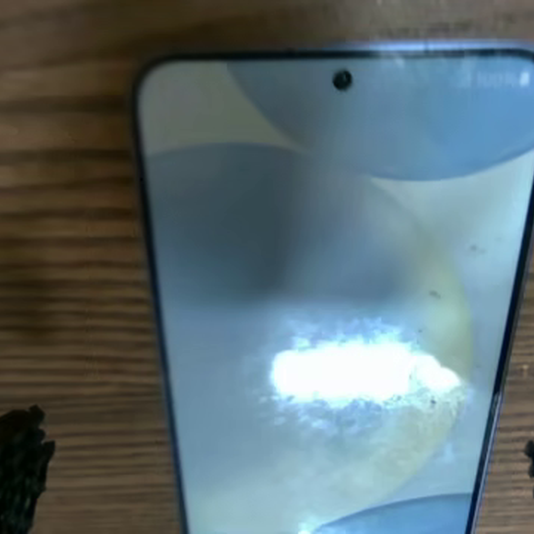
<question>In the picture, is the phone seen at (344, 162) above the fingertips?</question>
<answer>yes</answer>
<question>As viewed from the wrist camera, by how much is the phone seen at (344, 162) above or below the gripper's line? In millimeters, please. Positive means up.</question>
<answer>50</answer>
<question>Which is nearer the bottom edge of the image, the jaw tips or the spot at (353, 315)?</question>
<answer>the jaw tips</answer>
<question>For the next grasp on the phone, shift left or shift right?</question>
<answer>right</answer>
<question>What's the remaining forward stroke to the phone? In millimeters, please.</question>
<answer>20</answer>
